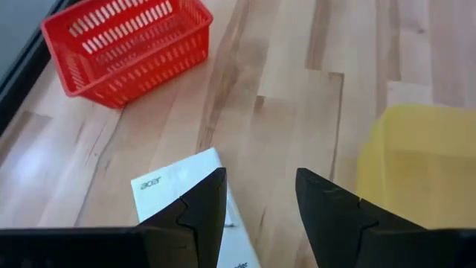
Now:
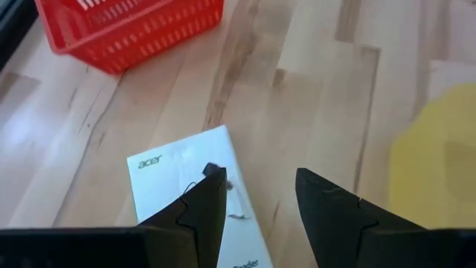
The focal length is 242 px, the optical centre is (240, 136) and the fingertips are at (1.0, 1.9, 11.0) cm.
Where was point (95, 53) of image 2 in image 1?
[102, 93]
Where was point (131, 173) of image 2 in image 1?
[135, 193]
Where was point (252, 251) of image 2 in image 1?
[242, 256]
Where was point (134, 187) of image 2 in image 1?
[138, 206]
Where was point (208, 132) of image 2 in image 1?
[200, 154]
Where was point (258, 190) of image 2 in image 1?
[245, 200]
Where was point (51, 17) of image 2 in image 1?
[63, 63]
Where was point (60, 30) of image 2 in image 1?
[71, 74]
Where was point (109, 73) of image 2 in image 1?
[112, 107]
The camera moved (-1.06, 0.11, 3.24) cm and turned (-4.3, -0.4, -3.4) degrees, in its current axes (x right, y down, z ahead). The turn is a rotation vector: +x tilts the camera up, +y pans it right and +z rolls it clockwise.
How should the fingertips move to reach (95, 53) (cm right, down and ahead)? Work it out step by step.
Match in image 1: (102, 93)
Lens distortion: small
With the camera's turn undone = (102, 93) rotated by (4.3, 0.4, 3.4) degrees = (105, 66)
Shift in y = 66 - 53 = 13 px
Pixels from centre = 66 - 136 = -70 px
Depth = (focal length * move down - pixels from centre * move ahead) / shift = (242 * 0.11 - (-70) * 3.24) / 13 = (26.62 - (-226.8)) / 13 = 253.42 / 13 = 19.5 cm
Right of the camera = (x - centre x) * depth / focal length = (95 - 240) * 19.5 / 242 = -11.7 cm
Down from the camera = (y - centre y) * depth / focal length = (53 - 136) * 19.5 / 242 = -6.7 cm
From the fingertips = (right, down, depth) - fingertips = (-11.7, -6.7, 19.5) - (1.0, 1.9, 11.0) = (-12.7, -8.6, 8.5) cm
Between the fingers? no
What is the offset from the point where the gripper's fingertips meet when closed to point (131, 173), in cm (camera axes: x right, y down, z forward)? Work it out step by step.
Match in image 1: (135, 193)
Lens distortion: small
With the camera's turn undone = (135, 193) rotated by (4.3, 0.4, 3.4) degrees = (136, 168)
Shift in x = 136 - 131 = 5 px, too small to triangulate
Estimated depth ≈ 18.7 cm
Right of the camera = (x - centre x) * depth / focal length = (131 - 240) * 18.7 / 242 = -8.4 cm
Down from the camera = (y - centre y) * depth / focal length = (173 - 136) * 18.7 / 242 = 2.9 cm
From the fingertips = (right, down, depth) - fingertips = (-8.4, 2.9, 18.7) - (1.0, 1.9, 11.0) = (-9.4, 1.0, 7.7) cm
Between the fingers? no
